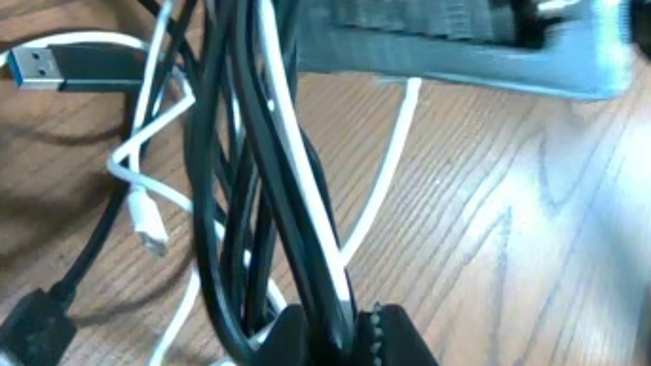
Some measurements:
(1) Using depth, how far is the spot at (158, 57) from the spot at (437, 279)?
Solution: Around 7.0 inches, point to point.
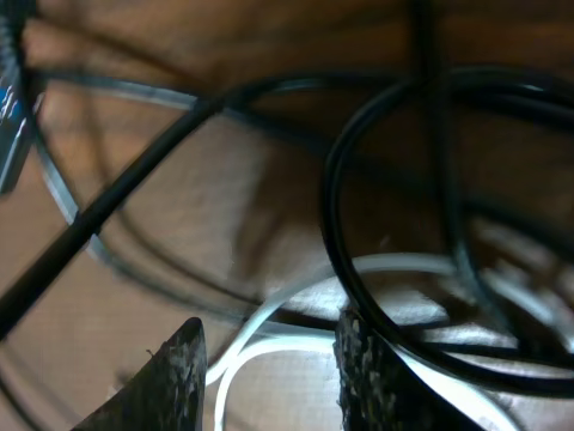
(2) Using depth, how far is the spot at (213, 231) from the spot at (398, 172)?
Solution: Around 2.0 inches, point to point.
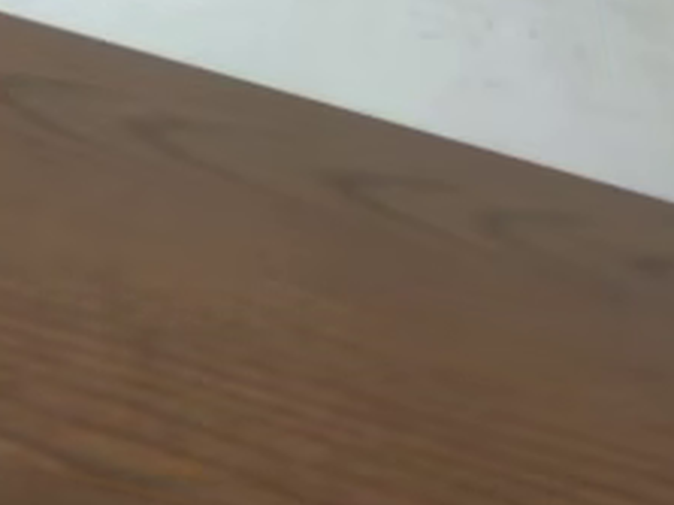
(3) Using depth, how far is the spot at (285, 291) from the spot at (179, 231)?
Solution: Around 2.2 inches, point to point.
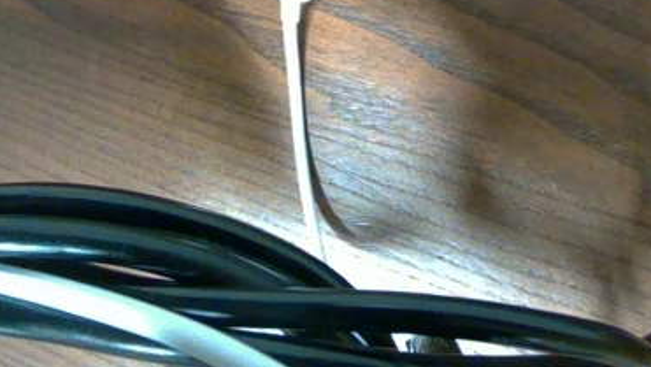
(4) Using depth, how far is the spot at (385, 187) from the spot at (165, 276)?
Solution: Around 3.2 inches, point to point.
